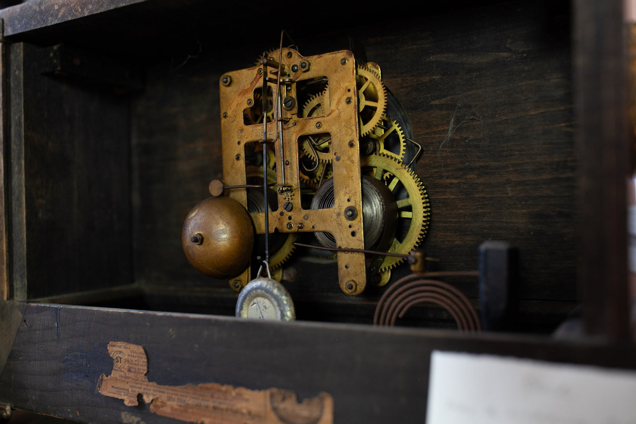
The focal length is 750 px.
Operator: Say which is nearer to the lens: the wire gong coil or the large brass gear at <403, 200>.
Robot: The wire gong coil
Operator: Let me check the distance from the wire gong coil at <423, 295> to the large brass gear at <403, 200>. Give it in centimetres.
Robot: 9.4 cm
